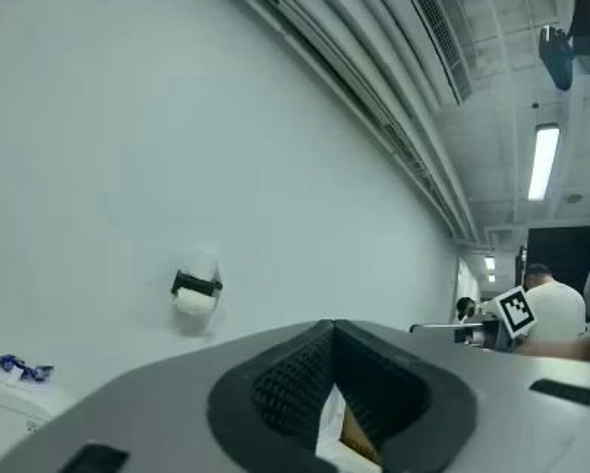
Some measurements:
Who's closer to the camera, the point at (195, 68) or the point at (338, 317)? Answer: The point at (195, 68).
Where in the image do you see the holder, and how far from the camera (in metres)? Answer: (198, 286), 0.84 m
